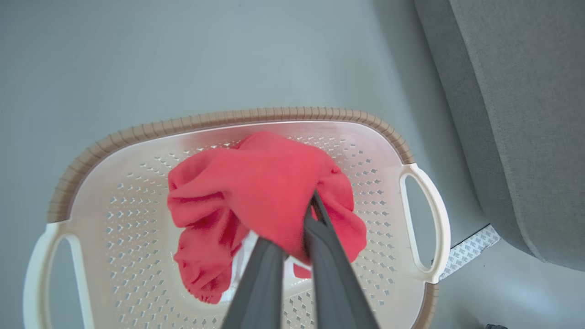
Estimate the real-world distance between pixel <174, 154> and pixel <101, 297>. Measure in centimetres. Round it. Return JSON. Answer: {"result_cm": 13}
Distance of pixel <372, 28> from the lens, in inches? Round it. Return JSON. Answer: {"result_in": 16}
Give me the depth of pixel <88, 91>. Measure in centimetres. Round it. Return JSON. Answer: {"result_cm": 28}
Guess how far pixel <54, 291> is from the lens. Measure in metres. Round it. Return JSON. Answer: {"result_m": 0.26}
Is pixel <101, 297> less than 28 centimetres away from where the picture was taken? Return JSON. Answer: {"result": true}
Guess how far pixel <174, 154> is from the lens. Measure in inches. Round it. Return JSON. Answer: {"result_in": 8}
